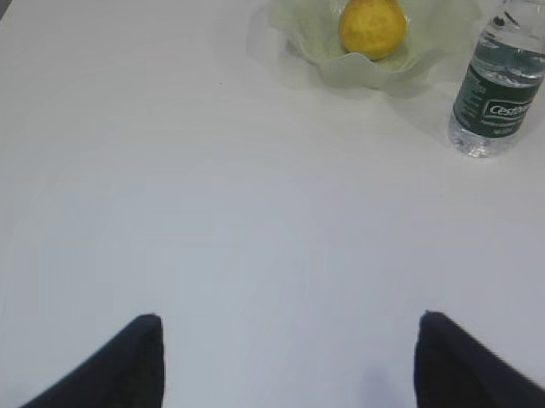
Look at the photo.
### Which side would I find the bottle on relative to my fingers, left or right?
That's right.

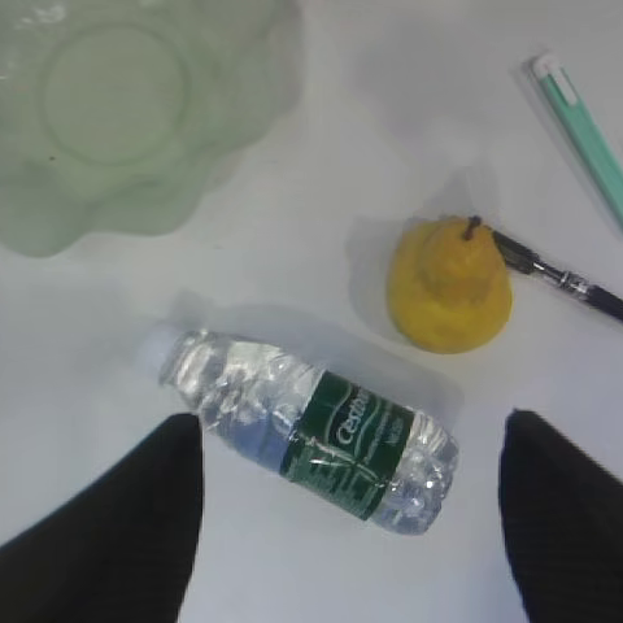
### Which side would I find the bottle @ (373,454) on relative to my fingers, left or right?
That's right.

